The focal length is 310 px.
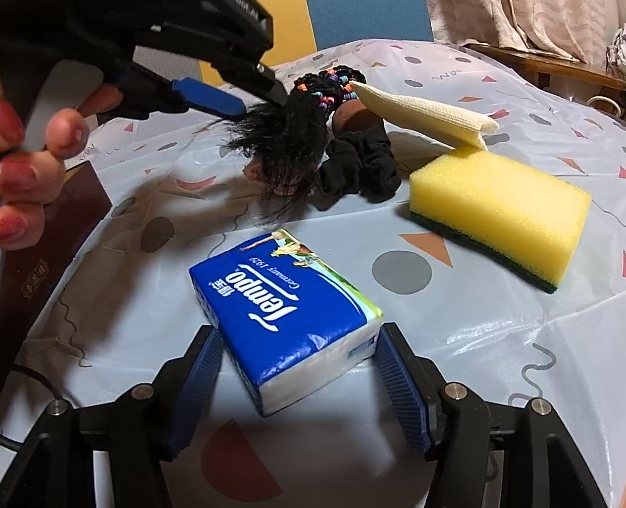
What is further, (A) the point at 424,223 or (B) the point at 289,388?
(A) the point at 424,223

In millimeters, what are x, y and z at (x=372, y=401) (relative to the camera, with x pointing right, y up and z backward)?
(22, -54, -103)

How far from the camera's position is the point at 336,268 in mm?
164

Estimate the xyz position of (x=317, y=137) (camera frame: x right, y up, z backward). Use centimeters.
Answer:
(0.3, 7.2, -18.2)

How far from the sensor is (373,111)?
0.22 meters

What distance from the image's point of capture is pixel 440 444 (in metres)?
0.06

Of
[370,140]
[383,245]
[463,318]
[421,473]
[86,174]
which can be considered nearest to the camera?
[421,473]

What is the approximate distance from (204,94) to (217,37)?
2.60 inches

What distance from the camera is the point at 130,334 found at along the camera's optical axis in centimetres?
14.1

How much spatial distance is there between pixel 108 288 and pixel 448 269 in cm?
20.4

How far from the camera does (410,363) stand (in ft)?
0.29

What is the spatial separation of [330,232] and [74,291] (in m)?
0.18

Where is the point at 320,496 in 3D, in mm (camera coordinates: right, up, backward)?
(4, -78, -77)

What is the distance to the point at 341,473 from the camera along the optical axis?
3.28 inches

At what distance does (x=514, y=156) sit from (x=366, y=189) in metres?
0.15

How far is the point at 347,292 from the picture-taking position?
11.3 centimetres

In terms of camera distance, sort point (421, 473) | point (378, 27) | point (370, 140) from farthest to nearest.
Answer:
1. point (378, 27)
2. point (370, 140)
3. point (421, 473)

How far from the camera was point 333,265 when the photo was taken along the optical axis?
0.17 meters

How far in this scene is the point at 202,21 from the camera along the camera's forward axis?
92mm

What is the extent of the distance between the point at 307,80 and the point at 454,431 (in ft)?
0.87

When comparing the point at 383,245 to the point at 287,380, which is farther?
the point at 383,245

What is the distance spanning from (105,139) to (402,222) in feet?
2.26

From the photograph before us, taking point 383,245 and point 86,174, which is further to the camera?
point 86,174
